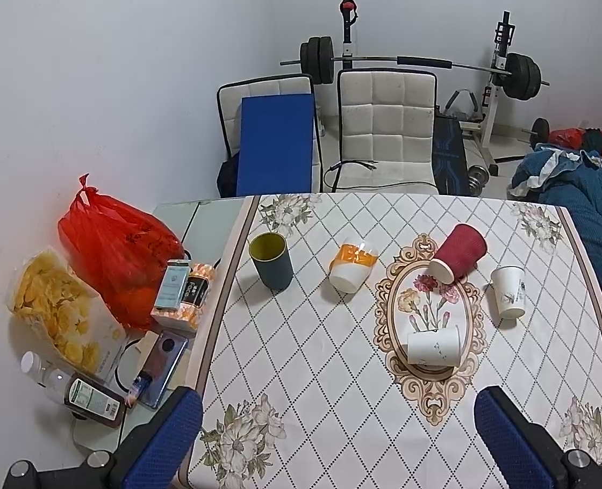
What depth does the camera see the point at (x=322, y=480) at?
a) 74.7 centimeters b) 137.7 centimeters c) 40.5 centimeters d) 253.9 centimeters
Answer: c
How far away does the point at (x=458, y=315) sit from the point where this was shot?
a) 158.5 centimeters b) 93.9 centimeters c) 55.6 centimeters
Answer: c
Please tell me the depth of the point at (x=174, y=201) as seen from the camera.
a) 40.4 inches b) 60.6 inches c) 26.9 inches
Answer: a
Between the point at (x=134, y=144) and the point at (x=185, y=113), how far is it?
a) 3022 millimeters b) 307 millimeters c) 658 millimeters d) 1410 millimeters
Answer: b
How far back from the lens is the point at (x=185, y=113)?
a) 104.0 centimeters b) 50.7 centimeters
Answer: a
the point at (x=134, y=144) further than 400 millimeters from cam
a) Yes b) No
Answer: a
